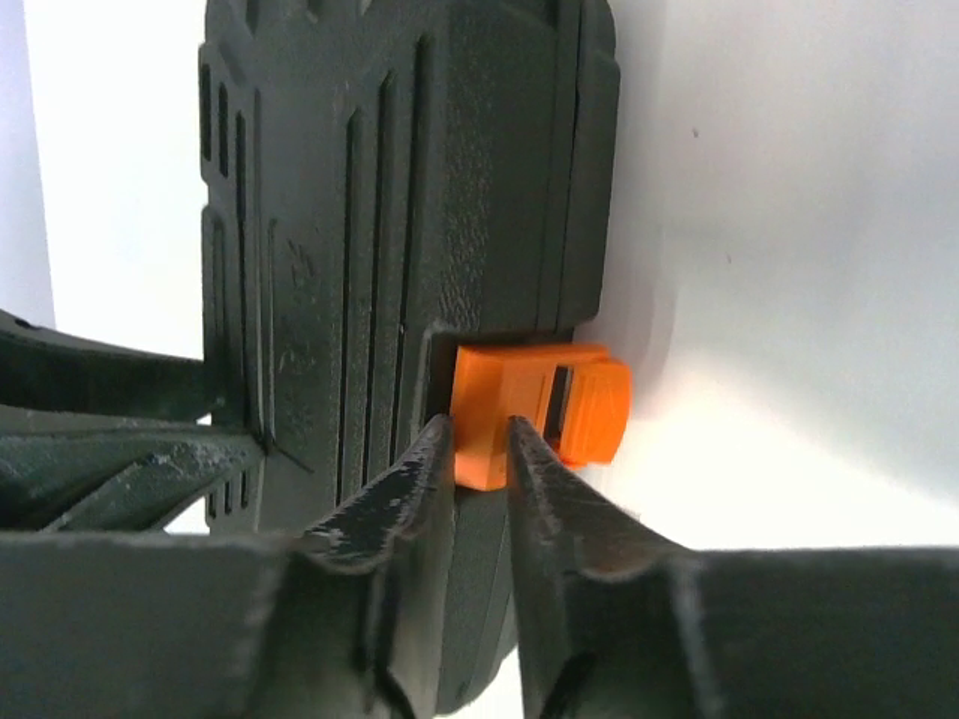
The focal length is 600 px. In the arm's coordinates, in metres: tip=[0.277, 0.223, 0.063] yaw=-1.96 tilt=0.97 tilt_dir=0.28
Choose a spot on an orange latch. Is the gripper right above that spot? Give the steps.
Orange latch: at (571, 390)
Going straight down, the gripper lands at: (475, 421)
Error right in the image ≈ 0.012 m
Error up in the image ≈ 0.005 m
Image right, in the arm's axes = (cos(yaw), sin(yaw)) = (cos(-1.96), sin(-1.96)) = (-0.379, -0.925)
Image up, in the arm's axes = (-sin(yaw), cos(yaw)) = (0.925, -0.379)
Move = error right · image right + error up · image up = 0.012 · (-0.379, -0.925) + 0.005 · (0.925, -0.379) = (0.000, -0.013) m
Target = tip + move = (0.277, 0.223) + (0.000, -0.013) = (0.277, 0.210) m
Length of the move = √(0.000² + (-0.013)²) = 0.013 m
Lined up (within 0.02 m)? 0.013 < 0.02, so yes
